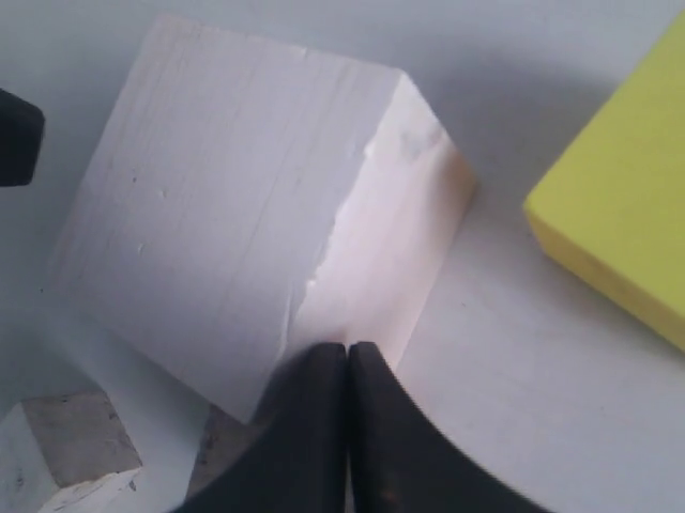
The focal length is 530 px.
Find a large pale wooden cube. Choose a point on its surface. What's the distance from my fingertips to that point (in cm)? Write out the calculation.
Where the fingertips would meet: at (347, 383), depth ~ 12.0 cm
Large pale wooden cube: at (272, 200), depth ~ 11.5 cm
Ahead = object depth - fingertip depth = 11.5 - 12.0 = -0.5 cm
Right of the fingertips ~ -1.6 cm
Down from the fingertips ~ -4.1 cm
Total distance = sqrt(ahead**2 + right**2 + down**2) = sqrt((-0.5)**2 + (-1.6)**2 + (-4.1)**2) = 4.4 cm
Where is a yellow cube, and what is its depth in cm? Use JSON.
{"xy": [605, 213], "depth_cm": 10.7}
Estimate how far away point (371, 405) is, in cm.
8.8
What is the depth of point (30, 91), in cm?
29.6
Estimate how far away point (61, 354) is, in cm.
24.7
